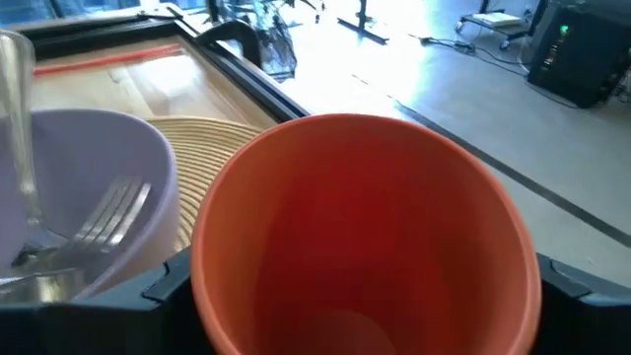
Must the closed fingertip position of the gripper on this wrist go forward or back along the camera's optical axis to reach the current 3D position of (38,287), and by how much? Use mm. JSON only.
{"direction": "forward", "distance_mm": 33}

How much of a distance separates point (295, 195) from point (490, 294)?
6.0 centimetres

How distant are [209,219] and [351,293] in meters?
0.076

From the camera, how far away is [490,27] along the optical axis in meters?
2.692

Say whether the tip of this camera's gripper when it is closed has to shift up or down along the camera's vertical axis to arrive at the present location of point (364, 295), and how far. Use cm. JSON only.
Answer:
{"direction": "down", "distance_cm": 2.8}

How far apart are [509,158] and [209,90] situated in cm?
166.0

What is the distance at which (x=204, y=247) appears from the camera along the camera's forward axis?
2.75 inches

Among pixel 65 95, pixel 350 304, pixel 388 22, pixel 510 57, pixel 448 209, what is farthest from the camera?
pixel 388 22

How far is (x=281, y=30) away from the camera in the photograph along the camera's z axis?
2053 millimetres

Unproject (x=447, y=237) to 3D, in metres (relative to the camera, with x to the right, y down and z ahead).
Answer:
(0.038, 0.017, 0.094)

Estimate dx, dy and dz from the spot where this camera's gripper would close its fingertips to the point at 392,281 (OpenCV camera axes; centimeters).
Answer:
(1.6, 1.9, 0.9)

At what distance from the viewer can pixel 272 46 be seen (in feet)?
6.508

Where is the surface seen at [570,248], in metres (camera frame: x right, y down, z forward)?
(0.960, 0.266, 1.216)

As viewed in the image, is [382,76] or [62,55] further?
[382,76]

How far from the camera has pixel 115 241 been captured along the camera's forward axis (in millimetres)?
154

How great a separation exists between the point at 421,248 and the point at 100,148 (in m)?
0.182

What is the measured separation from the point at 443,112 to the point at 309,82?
34.60 inches

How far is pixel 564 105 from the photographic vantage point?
2038mm

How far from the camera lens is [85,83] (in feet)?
1.210

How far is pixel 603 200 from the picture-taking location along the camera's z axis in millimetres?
1408

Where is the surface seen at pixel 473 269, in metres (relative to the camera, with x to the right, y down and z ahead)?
(0.043, 0.025, 0.089)

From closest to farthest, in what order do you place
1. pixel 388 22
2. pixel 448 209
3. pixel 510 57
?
pixel 448 209 < pixel 510 57 < pixel 388 22

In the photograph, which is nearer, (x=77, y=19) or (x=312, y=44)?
(x=77, y=19)

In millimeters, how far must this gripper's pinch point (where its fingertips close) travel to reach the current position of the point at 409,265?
23

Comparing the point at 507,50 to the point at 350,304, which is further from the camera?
the point at 507,50

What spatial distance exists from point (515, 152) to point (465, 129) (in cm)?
27.8

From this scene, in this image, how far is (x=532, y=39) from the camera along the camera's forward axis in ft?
7.972
